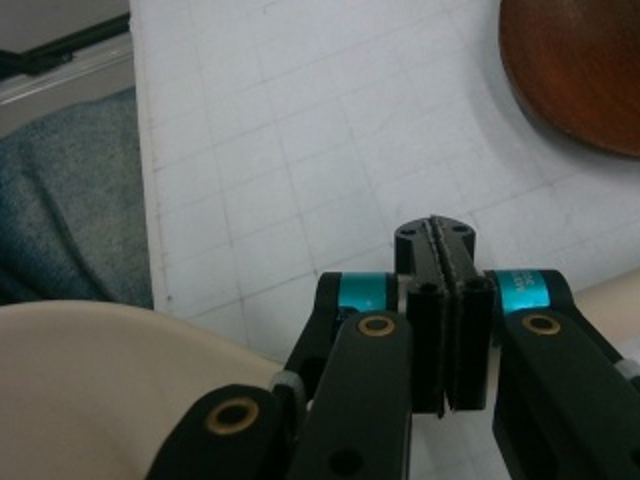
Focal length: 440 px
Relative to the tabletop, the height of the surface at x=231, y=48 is 0.0 cm.
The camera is 11.5 cm above the tabletop.
